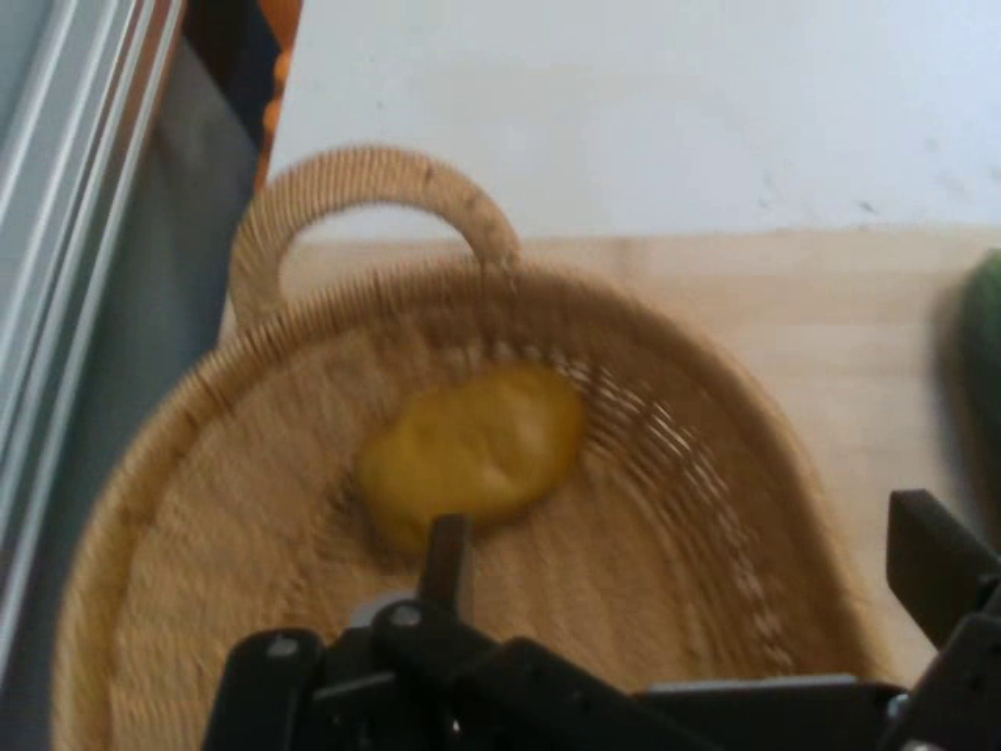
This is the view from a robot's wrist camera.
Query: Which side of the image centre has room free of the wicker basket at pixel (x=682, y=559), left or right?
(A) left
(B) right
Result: A
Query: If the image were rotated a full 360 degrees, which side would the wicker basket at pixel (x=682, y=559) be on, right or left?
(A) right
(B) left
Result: A
